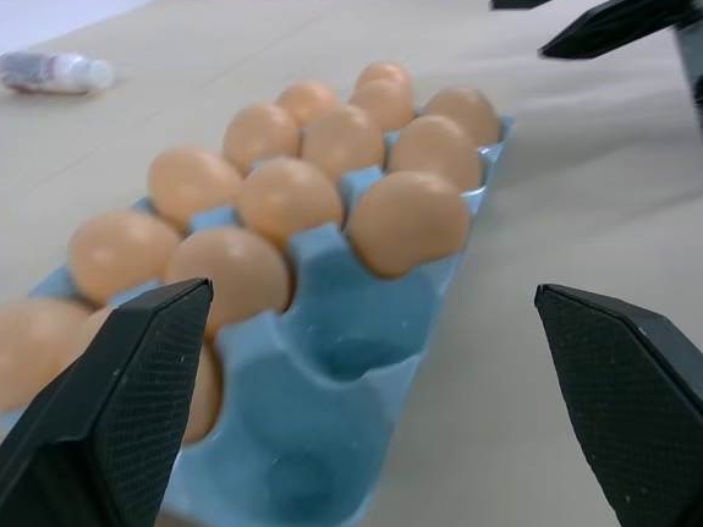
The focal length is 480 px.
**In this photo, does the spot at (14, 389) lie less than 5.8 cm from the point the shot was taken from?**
no

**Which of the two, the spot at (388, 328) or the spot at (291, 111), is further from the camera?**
the spot at (291, 111)

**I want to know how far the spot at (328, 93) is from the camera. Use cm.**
26.8 cm

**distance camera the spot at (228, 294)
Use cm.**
15.2 cm

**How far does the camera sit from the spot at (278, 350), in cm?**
14.2 cm

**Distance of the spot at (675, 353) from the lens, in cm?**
6.7 cm

